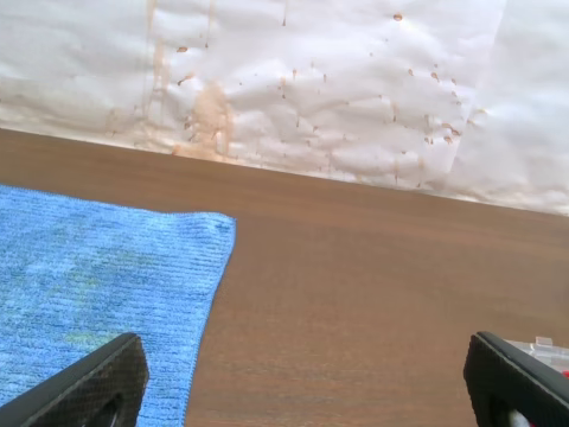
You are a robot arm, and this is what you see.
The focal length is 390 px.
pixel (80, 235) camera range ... 15.7 inches
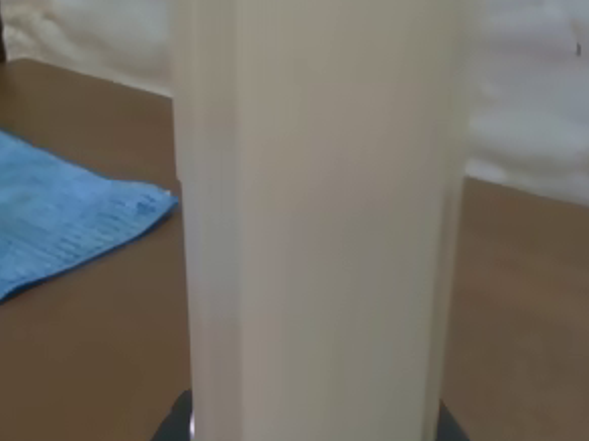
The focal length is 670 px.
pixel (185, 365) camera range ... 13.3 inches
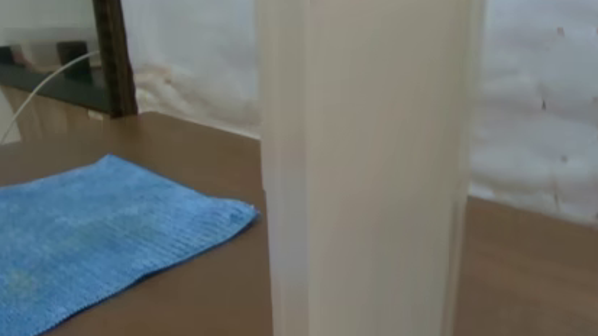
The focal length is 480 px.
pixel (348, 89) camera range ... 2.0 inches
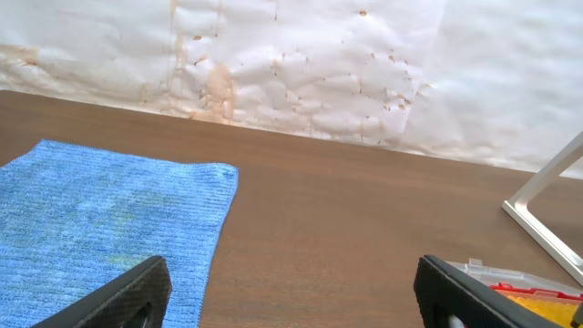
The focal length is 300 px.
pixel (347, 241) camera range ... 14.5 inches
